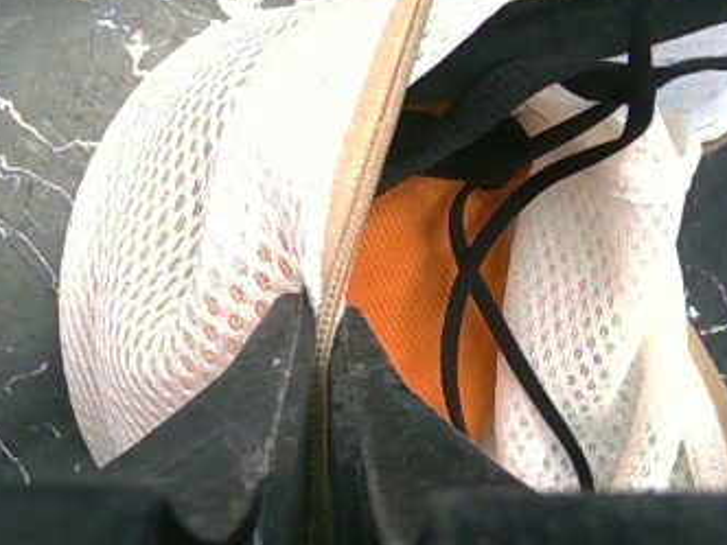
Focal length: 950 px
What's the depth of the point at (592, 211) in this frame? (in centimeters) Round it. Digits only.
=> 23
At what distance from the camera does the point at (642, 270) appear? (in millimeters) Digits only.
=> 229
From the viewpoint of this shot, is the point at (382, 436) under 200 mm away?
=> yes
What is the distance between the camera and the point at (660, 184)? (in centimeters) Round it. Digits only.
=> 22
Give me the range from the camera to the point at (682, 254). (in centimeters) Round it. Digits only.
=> 32
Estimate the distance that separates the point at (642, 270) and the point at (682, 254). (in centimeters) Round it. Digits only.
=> 10
